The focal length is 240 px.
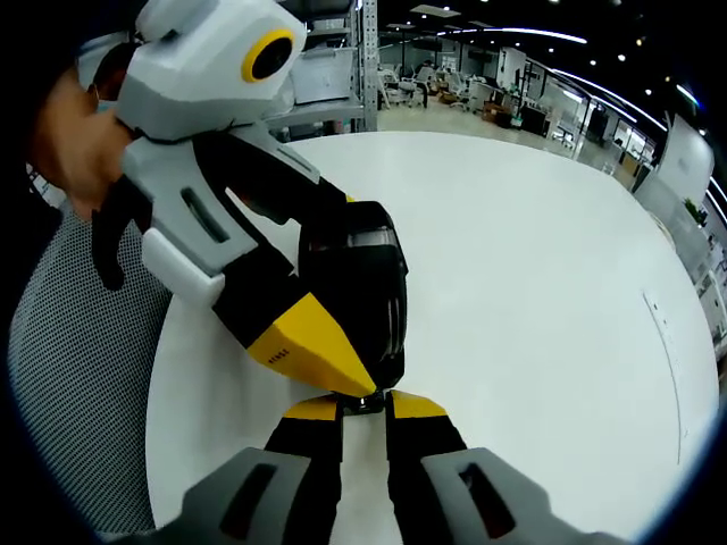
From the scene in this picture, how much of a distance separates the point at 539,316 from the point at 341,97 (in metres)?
1.12

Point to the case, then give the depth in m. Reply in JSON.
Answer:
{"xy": [366, 285], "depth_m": 0.089}

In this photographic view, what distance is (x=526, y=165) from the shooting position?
347 millimetres

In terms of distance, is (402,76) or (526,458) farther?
(402,76)

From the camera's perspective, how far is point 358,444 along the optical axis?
112mm

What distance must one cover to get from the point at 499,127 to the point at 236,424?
14.953 feet

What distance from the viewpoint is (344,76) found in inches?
29.97

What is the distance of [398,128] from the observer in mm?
2531

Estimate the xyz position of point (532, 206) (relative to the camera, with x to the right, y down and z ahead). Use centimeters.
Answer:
(21.9, -10.0, 25.5)

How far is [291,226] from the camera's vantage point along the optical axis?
228mm

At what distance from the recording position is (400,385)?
0.13m

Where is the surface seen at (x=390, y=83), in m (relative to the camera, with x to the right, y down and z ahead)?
(0.409, -3.638, 3.303)

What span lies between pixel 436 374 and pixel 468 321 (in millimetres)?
46

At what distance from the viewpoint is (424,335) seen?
0.506 feet

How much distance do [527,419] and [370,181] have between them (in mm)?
288

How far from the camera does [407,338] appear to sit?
15.3cm

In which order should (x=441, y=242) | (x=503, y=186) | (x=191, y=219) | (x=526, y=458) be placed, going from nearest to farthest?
(x=191, y=219) → (x=526, y=458) → (x=441, y=242) → (x=503, y=186)

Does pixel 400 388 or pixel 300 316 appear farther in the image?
pixel 400 388
